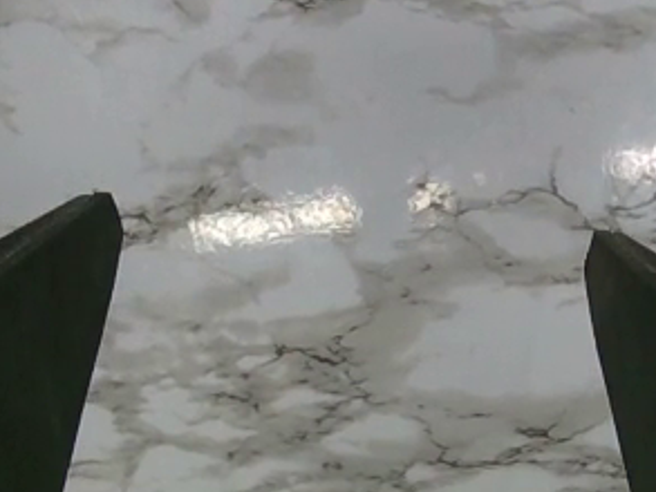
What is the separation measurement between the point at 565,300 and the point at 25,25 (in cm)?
24.2

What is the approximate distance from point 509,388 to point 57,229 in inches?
10.85

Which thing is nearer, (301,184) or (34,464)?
(34,464)

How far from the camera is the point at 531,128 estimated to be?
13.39 inches

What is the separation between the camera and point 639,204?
1.147ft

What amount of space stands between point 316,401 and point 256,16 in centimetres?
16.5

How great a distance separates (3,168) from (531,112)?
21.0 centimetres

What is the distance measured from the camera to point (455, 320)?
14.59 inches

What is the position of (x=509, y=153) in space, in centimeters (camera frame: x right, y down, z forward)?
(7.2, -3.7, 34.4)

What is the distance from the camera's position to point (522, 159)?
1.131 ft

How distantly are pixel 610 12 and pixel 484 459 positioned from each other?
19.9cm

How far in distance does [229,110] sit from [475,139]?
0.10 metres

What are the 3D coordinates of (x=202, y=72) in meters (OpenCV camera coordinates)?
(-0.048, -0.067, 0.337)

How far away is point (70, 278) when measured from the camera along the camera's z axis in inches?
5.42

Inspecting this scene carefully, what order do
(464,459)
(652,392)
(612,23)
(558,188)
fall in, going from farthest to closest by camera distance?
1. (464,459)
2. (558,188)
3. (612,23)
4. (652,392)

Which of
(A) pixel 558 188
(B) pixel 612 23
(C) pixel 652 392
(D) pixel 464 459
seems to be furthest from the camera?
(D) pixel 464 459

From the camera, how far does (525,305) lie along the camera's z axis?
36.7 cm

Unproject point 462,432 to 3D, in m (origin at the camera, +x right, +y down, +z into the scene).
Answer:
(0.059, 0.080, 0.389)

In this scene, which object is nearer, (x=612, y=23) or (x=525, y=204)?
(x=612, y=23)

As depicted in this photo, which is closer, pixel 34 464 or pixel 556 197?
pixel 34 464

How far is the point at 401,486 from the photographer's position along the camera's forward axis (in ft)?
1.31

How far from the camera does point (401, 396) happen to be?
384mm

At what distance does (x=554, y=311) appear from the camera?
1.205 feet
